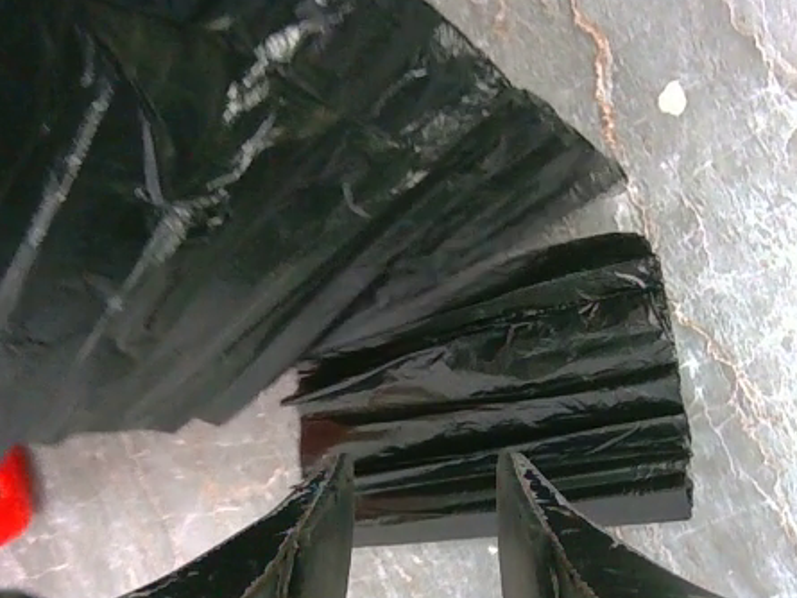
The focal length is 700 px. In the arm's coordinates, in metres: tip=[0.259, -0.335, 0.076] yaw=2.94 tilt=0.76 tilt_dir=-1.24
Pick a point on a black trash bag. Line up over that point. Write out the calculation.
Black trash bag: pixel (552, 364)
Where the gripper would land: (512, 411)
Gap right in the image ~ 0.010 m
Gap up in the image ~ 0.014 m
Image right, in the arm's axes = (cos(yaw), sin(yaw)) = (cos(2.94), sin(2.94)) = (-0.980, 0.200)
Image up, in the arm's axes = (-sin(yaw), cos(yaw)) = (-0.200, -0.980)
Move = gap right * image right + gap up * image up = 0.010 * (-0.980, 0.200) + 0.014 * (-0.200, -0.980) = (-0.013, -0.012) m
New position = tip + move = (0.259, -0.335) + (-0.013, -0.012) = (0.246, -0.347) m
Distance to move = sqrt((-0.013)**2 + (-0.012)**2) = 0.018 m
Lined up already (within 0.02 m)? 0.018 < 0.02, so yes
